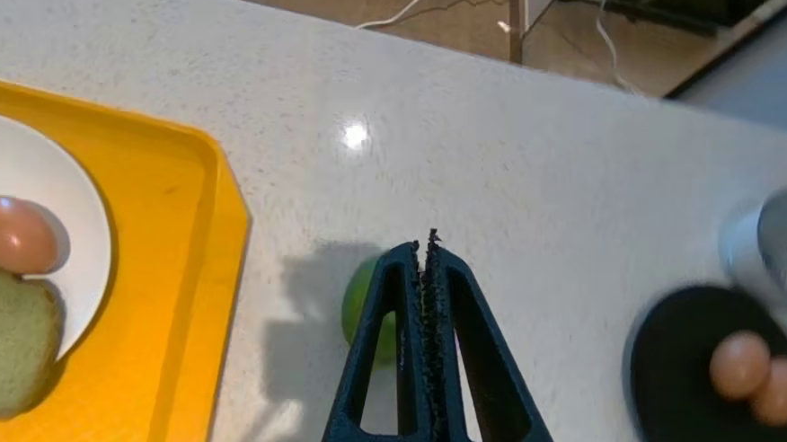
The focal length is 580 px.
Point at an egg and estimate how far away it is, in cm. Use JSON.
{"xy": [738, 364], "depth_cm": 49.9}
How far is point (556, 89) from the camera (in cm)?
55.9
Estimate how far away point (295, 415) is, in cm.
41.8
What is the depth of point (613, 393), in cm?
49.7
